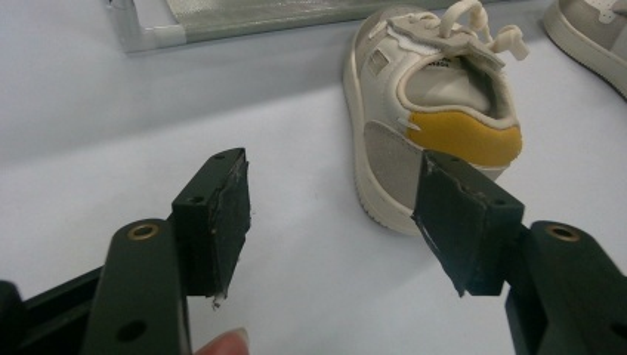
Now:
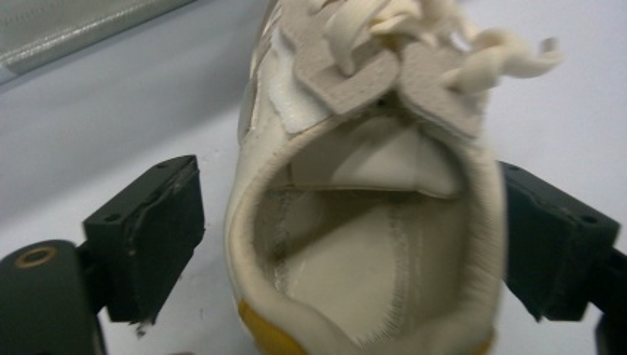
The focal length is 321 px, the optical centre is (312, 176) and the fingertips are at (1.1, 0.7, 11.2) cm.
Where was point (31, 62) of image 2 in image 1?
[200, 37]
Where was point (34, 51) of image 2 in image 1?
[205, 30]
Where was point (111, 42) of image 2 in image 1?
[248, 38]
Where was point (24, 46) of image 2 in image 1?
[200, 25]
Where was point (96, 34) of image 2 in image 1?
[241, 31]
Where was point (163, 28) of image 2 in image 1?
[280, 37]
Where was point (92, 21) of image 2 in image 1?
[242, 22]
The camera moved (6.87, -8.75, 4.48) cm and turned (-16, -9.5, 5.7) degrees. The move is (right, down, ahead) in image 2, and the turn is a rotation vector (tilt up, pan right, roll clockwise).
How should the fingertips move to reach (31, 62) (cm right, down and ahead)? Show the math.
Same point in image 1: (200, 37)
Lens distortion: small
Without the rotation = (200, 37) rotated by (16, 9.5, -5.7) degrees = (224, -65)
Shift in x = 224 - 31 = 193 px
Pixels from centre = 224 - 312 = -88 px
Depth = (focal length × move right - pixels from centre × move ahead) / shift = (321 × 6.87 - (-88) × 4.48) / 193 = (2205.27 - (-394.24)) / 193 = 2599.51 / 193 = 13.5 cm
Right of the camera = (x - centre x) × depth / focal length = (31 - 312) × 13.5 / 321 = -11.8 cm
Down from the camera = (y - centre y) × depth / focal length = (62 - 176) × 13.5 / 321 = -4.8 cm
Offset = (right, down, depth) - fingertips = (-11.8, -4.8, 13.5) - (1.1, 0.7, 11.2) = (-12.9, -5.5, 2.3) cm
If I closed now, would that point be between the fingertips? no
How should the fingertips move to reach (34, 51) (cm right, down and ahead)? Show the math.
Same point in image 1: (205, 30)
Lens distortion: small
Without the rotation = (205, 30) rotated by (16, 9.5, -5.7) degrees = (228, -75)
Shift in x = 228 - 34 = 194 px
Pixels from centre = 228 - 312 = -84 px
Depth = (focal length × move right - pixels from centre × move ahead) / shift = (321 × 6.87 - (-84) × 4.48) / 194 = (2205.27 - (-376.32)) / 194 = 2581.59 / 194 = 13.3 cm
Right of the camera = (x - centre x) × depth / focal length = (34 - 312) × 13.3 / 321 = -11.5 cm
Down from the camera = (y - centre y) × depth / focal length = (51 - 176) × 13.3 / 321 = -5.2 cm
Offset = (right, down, depth) - fingertips = (-11.5, -5.2, 13.3) - (1.1, 0.7, 11.2) = (-12.6, -5.9, 2.1) cm
If I closed now, would that point be between the fingertips? no
